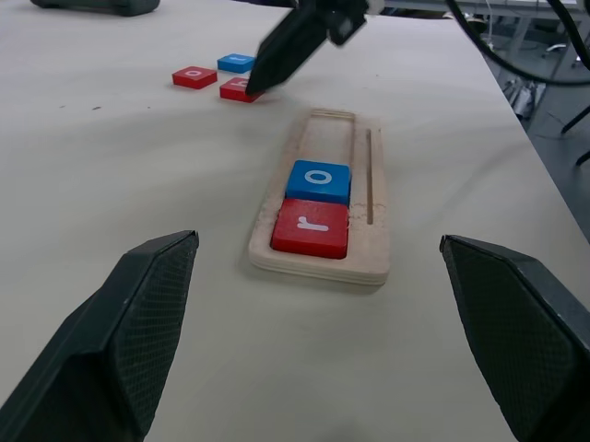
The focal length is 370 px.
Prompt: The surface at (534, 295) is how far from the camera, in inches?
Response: 2.6 inches

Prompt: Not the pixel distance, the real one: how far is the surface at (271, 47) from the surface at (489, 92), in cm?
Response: 22.4 centimetres

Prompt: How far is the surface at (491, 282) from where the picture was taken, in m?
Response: 0.078 metres

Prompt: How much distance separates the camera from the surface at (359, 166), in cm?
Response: 20.7 centimetres

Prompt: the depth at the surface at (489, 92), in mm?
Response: 347 millimetres

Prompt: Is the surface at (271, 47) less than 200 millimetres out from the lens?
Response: no

